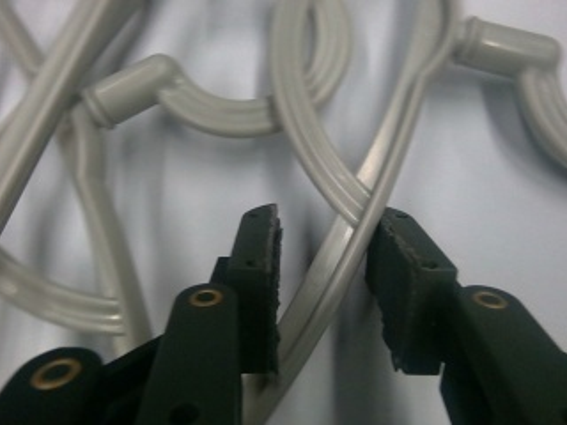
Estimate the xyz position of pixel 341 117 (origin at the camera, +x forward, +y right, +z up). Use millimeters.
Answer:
(128, 19, 32)

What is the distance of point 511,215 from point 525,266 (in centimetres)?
1.5

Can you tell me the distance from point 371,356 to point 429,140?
69mm

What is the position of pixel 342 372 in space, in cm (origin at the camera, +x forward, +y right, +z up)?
(10.8, 1.7, -4.5)

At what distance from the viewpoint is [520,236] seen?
0.111m

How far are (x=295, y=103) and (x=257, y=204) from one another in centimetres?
3.5

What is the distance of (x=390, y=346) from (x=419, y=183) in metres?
0.057

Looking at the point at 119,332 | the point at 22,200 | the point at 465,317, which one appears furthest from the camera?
the point at 22,200

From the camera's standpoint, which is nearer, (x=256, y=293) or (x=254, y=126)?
(x=256, y=293)

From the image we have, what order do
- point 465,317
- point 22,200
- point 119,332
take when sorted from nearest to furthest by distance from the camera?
point 465,317
point 119,332
point 22,200

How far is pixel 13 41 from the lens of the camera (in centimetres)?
12.6

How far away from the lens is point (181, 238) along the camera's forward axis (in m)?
0.126

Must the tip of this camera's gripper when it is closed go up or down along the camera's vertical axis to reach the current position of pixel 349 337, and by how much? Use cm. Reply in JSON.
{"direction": "down", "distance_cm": 2.8}

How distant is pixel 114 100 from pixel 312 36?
0.069m

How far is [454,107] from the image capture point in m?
0.123

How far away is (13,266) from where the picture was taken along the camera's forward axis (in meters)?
0.110

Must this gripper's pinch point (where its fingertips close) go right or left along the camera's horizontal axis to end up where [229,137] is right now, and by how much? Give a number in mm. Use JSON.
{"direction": "left", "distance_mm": 28}

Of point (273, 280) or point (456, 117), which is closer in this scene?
point (273, 280)

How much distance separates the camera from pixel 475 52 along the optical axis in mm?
114

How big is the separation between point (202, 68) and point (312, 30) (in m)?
0.042

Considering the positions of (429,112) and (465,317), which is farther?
(429,112)

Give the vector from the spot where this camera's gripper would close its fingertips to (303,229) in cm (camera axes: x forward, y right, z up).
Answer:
(0.7, -0.5, 0.2)

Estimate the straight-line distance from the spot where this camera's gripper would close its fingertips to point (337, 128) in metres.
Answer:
0.039

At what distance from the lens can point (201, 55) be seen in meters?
0.144

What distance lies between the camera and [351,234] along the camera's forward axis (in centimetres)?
8.8

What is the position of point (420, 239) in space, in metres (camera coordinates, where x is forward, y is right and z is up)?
(0.079, 0.029, -0.006)

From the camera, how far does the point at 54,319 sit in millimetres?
106
